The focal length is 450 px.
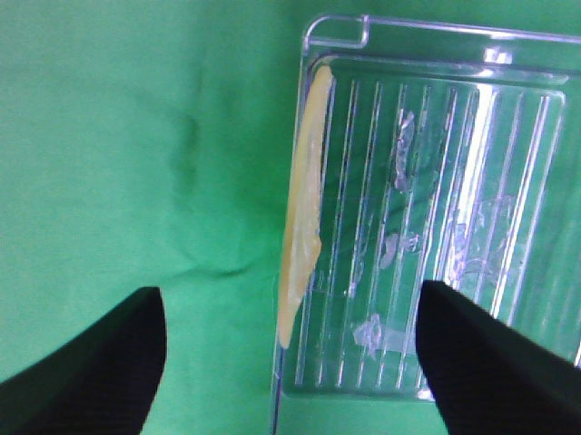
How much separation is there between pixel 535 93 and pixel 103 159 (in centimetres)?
20.0

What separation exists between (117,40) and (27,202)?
8.6 cm

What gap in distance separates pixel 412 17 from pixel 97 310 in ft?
0.670

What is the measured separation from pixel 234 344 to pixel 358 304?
2.69 inches

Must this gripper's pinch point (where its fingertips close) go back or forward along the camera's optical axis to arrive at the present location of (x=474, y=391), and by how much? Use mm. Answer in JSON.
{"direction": "back", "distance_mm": 30}

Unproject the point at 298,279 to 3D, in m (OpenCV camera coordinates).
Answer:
(0.004, 0.030, 0.165)

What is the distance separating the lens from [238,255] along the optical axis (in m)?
0.223

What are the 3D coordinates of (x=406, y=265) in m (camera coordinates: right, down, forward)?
(0.060, 0.034, 0.229)

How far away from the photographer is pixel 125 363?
94 mm

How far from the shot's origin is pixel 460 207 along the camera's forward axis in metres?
0.221

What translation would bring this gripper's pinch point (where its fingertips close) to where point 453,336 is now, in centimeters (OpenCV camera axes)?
(3.6, -0.1, -2.2)

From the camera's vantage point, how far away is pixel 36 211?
8.33 inches

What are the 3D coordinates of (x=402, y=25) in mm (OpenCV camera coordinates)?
(50, -75, 196)

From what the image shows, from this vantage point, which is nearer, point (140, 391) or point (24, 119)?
point (140, 391)

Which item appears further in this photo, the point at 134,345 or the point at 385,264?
the point at 385,264

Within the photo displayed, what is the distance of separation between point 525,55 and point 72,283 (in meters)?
0.238

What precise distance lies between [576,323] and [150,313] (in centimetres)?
23.7

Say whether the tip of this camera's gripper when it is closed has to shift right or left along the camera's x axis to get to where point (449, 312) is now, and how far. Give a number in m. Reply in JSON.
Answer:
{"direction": "right", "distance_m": 0.036}

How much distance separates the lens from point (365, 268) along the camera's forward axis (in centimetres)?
22.8

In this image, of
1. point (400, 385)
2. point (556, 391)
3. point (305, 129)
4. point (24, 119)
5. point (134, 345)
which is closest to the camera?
point (556, 391)

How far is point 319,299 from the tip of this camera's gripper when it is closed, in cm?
11.3

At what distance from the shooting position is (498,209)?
22.3 cm

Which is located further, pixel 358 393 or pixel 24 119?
pixel 358 393

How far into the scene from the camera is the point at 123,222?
0.215m

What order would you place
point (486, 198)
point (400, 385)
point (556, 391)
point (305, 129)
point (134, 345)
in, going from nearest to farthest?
1. point (556, 391)
2. point (134, 345)
3. point (305, 129)
4. point (486, 198)
5. point (400, 385)

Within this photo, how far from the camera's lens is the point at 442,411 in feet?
0.351

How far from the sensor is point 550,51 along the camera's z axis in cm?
20.2
